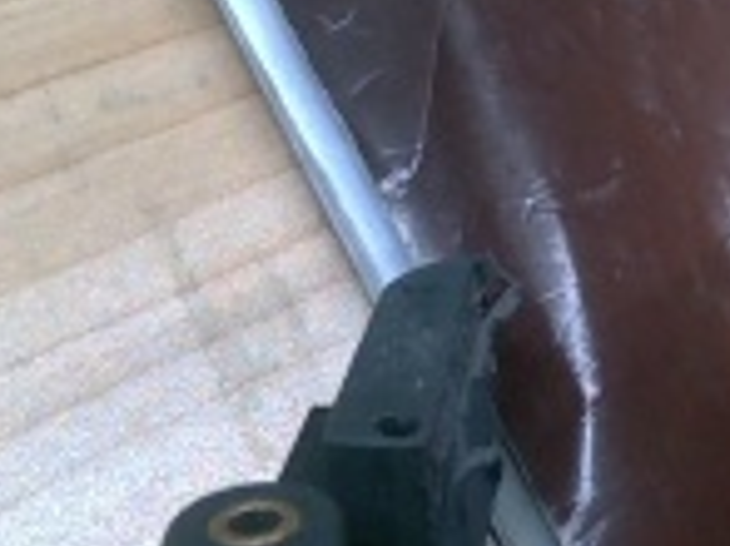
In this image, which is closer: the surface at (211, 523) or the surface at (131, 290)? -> the surface at (211, 523)
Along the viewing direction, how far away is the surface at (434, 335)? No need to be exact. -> roughly 9 cm
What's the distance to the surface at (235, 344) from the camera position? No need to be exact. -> roughly 12 cm
